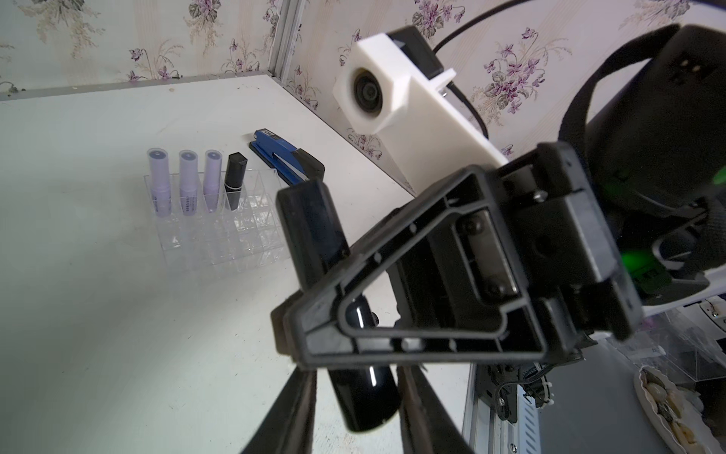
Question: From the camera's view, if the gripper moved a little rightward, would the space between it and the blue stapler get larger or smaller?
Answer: larger

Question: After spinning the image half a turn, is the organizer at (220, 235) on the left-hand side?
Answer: no

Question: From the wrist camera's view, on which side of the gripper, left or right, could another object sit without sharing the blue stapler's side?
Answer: right

